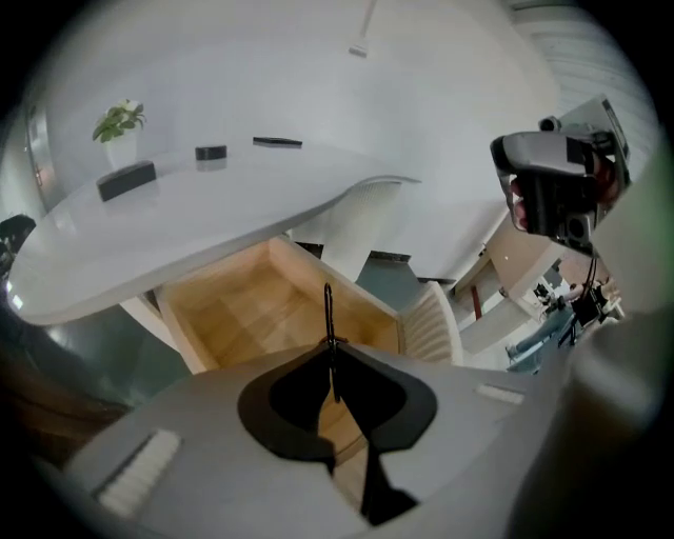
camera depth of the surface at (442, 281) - 1780mm
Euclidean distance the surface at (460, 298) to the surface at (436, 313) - 2078mm
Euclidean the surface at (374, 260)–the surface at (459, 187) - 948mm
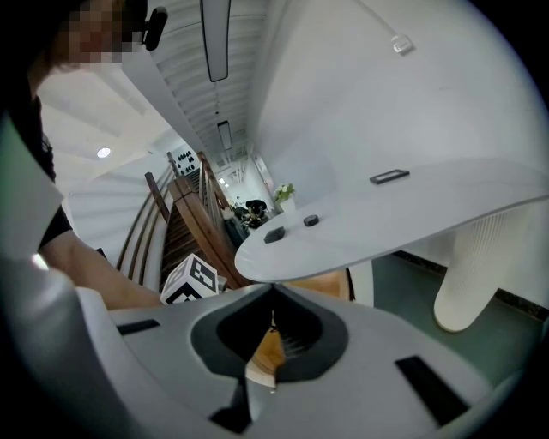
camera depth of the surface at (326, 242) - 281mm
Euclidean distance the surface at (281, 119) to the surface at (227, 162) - 3341mm
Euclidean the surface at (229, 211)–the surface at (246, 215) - 1450mm
